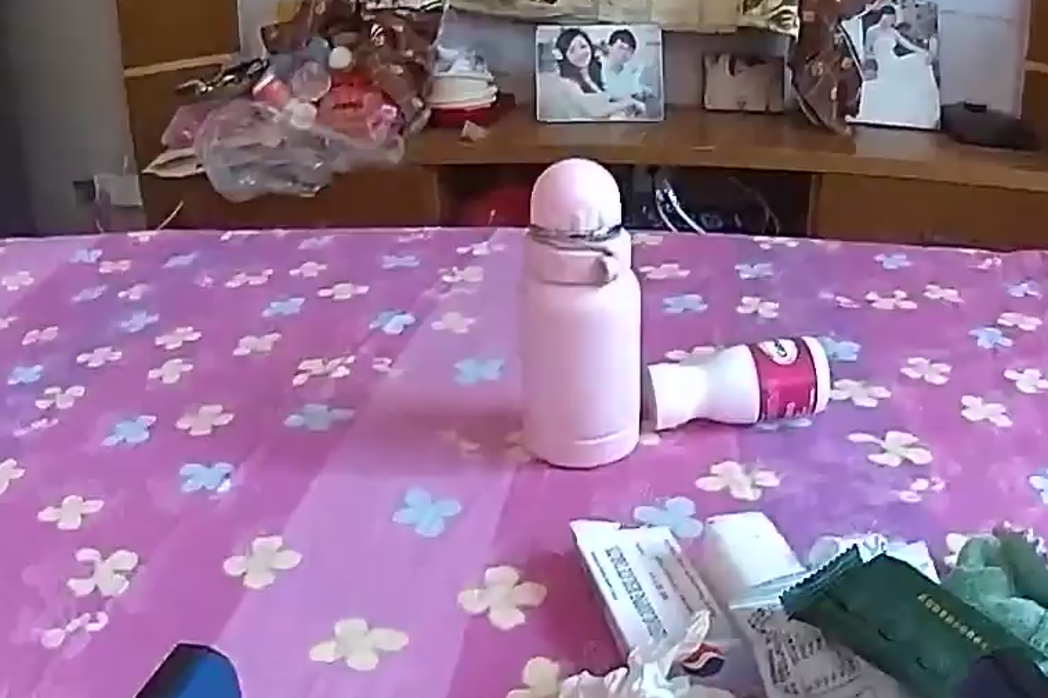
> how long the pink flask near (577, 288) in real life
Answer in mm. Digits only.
169
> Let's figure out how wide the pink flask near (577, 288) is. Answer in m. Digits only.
0.062
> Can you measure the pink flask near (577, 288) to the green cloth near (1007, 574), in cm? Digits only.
25.3
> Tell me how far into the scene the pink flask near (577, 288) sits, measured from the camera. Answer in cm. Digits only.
43.4
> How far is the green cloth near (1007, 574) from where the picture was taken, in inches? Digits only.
13.5
